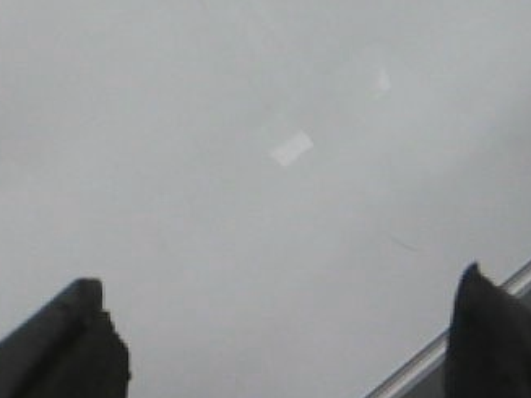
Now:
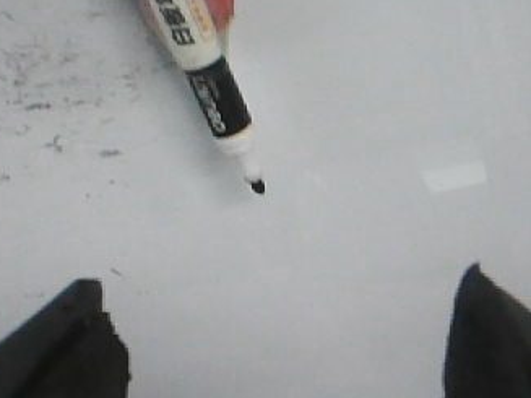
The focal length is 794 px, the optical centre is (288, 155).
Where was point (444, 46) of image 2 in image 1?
[115, 87]
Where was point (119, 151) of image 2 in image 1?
out of view
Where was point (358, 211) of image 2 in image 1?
[120, 267]
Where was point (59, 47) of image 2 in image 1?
out of view
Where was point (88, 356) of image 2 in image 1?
on the gripper
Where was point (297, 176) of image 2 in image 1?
[40, 262]
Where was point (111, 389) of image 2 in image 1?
on the gripper
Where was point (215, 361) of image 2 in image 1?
out of view
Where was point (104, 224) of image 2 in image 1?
out of view
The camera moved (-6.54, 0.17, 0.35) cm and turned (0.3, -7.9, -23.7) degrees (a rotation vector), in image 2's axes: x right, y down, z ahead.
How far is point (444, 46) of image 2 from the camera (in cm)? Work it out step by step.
Match in image 1: (115, 87)
Lens distortion: small
Without the rotation = (115, 87) rotated by (-0.3, 7.9, 23.7) degrees = (264, 52)
Disparity in x = 264 - 444 = -180 px
Pixels from centre = 264 - 288 = -24 px
Depth = (focal length × move right - pixels from centre × move ahead) / disparity = (794 × (-6.54) - (-24) × 0.35) / (-180) = (-5192.76 - (-8.4)) / (-180) = -5184.36 / (-180) = 28.8 cm
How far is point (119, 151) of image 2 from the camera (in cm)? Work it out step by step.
Match in image 1: out of view, so can't triangulate
Depth ≈ 29.2 cm
